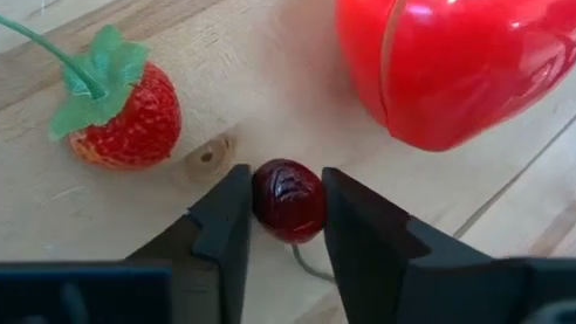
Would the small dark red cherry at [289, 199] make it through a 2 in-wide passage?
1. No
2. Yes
2
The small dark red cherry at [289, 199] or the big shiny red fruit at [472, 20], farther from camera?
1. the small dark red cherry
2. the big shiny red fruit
1
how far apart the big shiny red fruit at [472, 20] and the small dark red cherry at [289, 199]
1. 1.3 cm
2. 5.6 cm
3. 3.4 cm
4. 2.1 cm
2
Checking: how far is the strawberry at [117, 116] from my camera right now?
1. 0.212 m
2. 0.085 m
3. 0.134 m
2
